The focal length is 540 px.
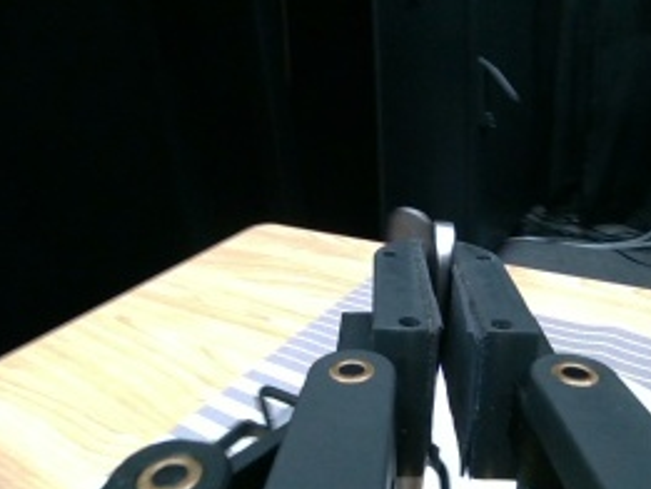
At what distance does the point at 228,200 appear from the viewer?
1.61 m

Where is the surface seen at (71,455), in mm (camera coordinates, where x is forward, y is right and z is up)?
(370, -164, -137)

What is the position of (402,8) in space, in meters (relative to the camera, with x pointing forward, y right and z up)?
(1.435, 0.209, 0.629)

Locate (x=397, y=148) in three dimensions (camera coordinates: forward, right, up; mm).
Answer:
(1500, 204, 267)

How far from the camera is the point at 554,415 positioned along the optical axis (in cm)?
6.0

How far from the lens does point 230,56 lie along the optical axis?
1492 mm

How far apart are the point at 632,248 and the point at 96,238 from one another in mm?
1668

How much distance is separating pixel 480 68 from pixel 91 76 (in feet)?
3.14

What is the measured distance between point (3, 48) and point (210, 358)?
3.212 ft

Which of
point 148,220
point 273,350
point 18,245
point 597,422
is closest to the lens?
point 597,422

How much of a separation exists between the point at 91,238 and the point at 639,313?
3.983ft

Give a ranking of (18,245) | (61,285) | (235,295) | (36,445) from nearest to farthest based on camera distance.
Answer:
1. (36,445)
2. (235,295)
3. (18,245)
4. (61,285)

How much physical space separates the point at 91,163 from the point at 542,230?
1545 millimetres

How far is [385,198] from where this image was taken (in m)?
1.52

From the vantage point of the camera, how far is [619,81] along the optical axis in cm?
174.0

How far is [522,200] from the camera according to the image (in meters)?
1.97

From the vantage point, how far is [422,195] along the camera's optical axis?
1631 millimetres

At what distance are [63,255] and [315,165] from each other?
0.69 metres

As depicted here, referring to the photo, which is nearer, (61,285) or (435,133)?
(61,285)

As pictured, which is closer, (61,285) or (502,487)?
(502,487)

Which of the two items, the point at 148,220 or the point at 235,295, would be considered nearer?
the point at 235,295

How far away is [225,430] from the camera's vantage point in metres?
0.37

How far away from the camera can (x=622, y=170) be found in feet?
6.01
